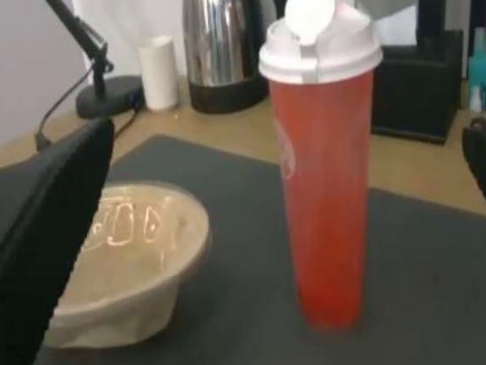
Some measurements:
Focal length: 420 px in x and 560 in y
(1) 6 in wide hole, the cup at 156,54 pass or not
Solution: Yes
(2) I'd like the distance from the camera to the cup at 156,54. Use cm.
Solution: Around 77 cm
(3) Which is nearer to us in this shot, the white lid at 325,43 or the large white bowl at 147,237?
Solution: The white lid
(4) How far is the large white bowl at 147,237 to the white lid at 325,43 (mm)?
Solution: Around 242 mm
